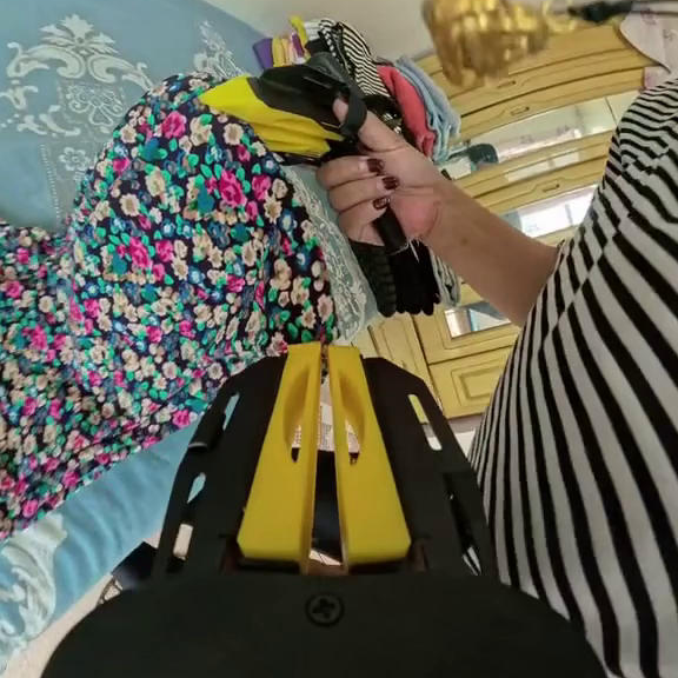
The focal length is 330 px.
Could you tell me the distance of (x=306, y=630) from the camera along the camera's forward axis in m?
0.041

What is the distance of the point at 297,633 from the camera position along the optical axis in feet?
0.131

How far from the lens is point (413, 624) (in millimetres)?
41

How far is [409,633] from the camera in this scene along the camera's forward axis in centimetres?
4.0

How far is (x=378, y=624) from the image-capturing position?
42mm
